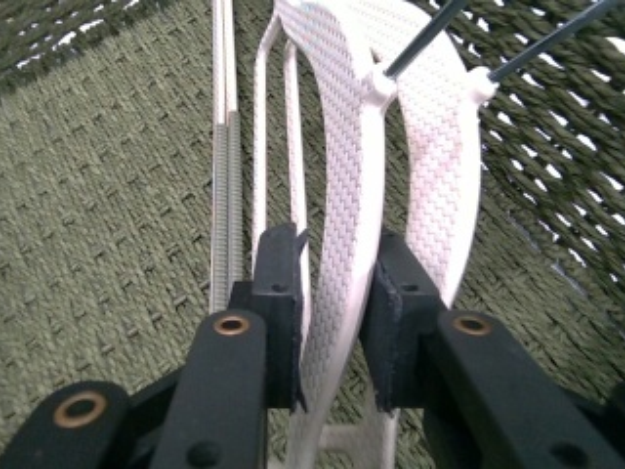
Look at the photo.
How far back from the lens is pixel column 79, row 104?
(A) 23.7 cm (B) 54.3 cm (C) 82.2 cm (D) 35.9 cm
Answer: A
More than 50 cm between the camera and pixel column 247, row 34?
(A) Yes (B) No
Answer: B
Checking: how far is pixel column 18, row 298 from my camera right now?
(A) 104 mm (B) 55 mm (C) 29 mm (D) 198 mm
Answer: D
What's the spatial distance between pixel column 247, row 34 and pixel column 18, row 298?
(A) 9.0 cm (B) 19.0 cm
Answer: B
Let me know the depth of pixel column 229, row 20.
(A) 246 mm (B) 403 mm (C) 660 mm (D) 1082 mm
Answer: A
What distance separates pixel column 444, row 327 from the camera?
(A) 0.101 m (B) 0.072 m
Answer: B
